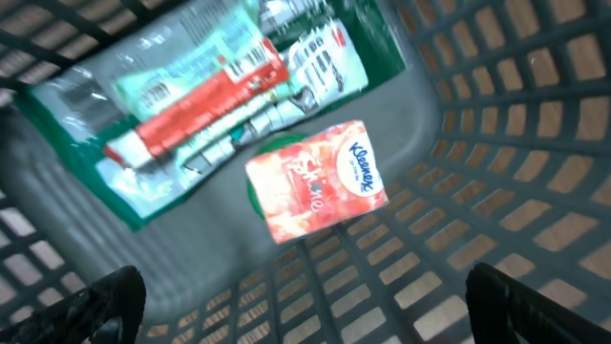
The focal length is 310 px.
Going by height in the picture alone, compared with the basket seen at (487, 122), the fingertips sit lower.
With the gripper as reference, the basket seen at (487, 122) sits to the right.
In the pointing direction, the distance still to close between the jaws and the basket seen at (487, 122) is 0.154 m.
